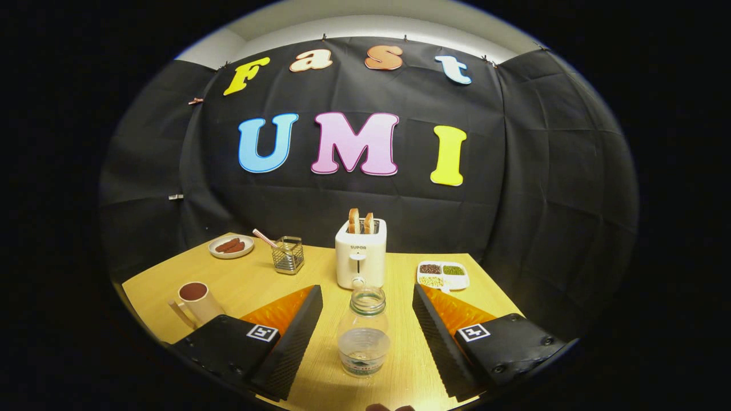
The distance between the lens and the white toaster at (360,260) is 396 millimeters.
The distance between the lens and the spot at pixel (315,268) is 536 millimeters.
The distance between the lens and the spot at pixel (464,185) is 722 millimeters.
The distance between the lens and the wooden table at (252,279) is 421 millimeters.
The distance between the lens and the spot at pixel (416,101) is 653 millimeters.
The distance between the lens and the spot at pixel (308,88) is 645 millimeters.
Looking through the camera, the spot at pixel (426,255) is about 647 millimeters away.
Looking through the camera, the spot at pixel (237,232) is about 819 millimeters away.
